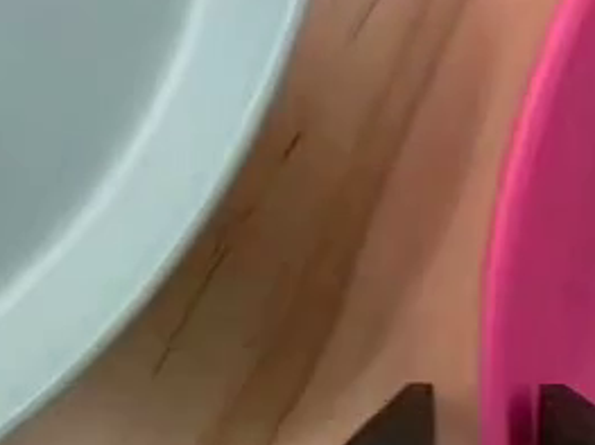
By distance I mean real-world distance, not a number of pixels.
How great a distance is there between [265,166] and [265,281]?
0.02m

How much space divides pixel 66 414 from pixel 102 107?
0.139ft

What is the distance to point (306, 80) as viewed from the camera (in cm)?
10.4

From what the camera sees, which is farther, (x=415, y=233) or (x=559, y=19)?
(x=415, y=233)

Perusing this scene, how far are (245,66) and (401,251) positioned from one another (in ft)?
0.12

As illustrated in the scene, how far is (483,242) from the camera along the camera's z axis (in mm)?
110

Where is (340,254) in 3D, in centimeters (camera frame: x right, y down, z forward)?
(0.7, 0.5, 10.8)

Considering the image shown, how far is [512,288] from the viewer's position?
9.2cm

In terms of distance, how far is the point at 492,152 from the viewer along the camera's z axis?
10.9 cm

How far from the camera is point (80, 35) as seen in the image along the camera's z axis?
9.7 cm

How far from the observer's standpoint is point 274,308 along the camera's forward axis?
0.11 meters

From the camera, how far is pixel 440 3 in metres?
0.10

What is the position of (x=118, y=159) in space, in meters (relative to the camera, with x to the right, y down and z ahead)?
(-0.022, -0.008, 0.099)

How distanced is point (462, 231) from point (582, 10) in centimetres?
3.7

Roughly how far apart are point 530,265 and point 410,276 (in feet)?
0.07

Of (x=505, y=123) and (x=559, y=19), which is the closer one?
(x=559, y=19)

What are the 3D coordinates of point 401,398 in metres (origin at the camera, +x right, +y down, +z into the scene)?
(0.014, 0.023, 0.096)

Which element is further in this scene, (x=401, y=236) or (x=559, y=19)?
(x=401, y=236)

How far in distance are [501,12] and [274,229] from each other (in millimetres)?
45

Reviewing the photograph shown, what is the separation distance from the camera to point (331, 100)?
0.10 m

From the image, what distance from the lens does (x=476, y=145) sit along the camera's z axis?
10.8 cm
